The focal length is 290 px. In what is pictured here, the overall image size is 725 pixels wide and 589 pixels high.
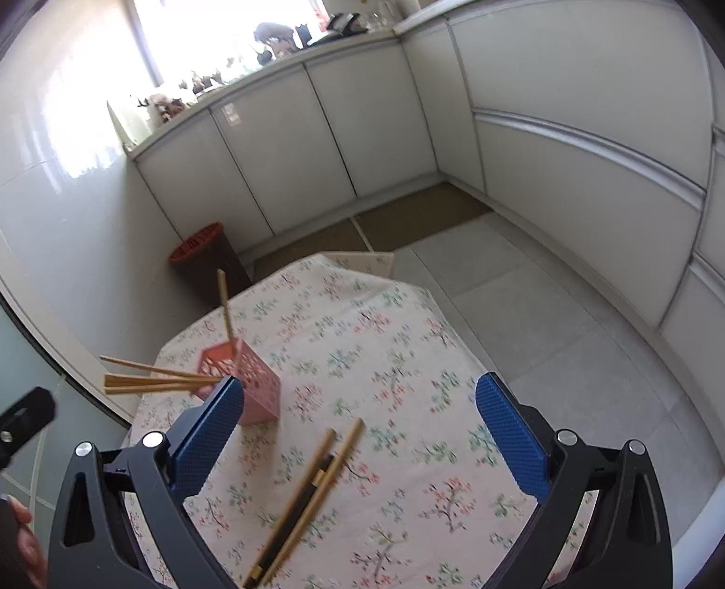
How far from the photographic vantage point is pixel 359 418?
30.9cm

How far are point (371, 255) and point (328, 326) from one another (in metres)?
0.248

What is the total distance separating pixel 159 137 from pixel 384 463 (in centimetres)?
129.3

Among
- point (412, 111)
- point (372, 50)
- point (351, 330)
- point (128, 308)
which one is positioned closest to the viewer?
point (351, 330)

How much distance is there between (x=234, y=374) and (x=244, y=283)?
2.959ft

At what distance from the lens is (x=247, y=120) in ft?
2.987

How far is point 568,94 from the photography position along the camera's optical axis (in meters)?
0.357

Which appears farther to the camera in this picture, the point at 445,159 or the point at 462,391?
the point at 445,159

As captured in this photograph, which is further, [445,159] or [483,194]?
[445,159]

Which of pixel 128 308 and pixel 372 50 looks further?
pixel 372 50

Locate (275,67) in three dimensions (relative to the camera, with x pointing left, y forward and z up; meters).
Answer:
(0.328, 0.803, 0.858)

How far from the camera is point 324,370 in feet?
1.262

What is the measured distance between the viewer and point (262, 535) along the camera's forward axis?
22.6cm

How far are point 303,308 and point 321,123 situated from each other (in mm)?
863

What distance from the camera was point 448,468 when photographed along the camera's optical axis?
0.785 feet

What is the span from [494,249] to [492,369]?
0.431 m

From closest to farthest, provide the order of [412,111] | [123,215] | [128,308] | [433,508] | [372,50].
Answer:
[433,508] → [128,308] → [123,215] → [372,50] → [412,111]

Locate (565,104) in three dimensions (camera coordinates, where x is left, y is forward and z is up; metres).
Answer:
(-0.418, 0.381, 0.392)

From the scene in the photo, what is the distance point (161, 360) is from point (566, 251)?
3.519ft

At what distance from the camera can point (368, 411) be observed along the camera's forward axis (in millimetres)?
318

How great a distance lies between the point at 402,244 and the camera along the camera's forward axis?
1022 mm

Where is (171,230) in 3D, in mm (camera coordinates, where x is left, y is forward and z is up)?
(844, 1051, 284)

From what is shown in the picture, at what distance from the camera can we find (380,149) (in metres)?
1.121
